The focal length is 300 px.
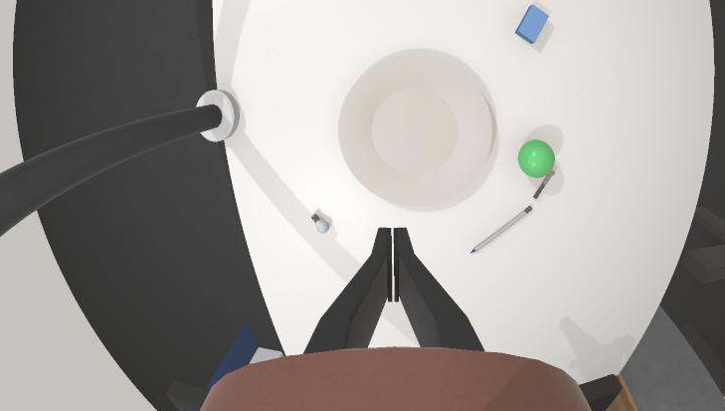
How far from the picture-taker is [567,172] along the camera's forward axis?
39.4cm

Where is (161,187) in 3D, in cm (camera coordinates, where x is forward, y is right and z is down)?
(145.2, -116.6, -9.9)

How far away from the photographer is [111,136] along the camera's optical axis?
0.23 meters

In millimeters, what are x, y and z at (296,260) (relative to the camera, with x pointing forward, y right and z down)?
(553, -126, 104)

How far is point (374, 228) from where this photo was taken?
495 millimetres

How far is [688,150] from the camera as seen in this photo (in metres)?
0.31

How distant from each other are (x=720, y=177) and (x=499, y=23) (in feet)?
6.21

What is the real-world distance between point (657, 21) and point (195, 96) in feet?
5.33

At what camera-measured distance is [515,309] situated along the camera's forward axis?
0.51 m

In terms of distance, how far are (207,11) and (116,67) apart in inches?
30.98

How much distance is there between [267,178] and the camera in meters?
0.50

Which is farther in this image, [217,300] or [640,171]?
[217,300]

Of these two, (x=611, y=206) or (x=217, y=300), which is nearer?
(x=611, y=206)

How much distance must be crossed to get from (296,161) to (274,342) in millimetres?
1671

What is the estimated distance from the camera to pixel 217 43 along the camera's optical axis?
41.9cm

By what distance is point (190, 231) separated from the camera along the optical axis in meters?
1.52

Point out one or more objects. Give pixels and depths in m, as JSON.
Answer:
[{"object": "bolt", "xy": [544, 183], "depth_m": 0.400}, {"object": "ball", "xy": [536, 158], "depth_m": 0.349}, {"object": "pen", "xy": [502, 229], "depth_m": 0.445}, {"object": "block", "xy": [532, 24], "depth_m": 0.310}, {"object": "bulb", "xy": [320, 224], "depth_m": 0.490}]
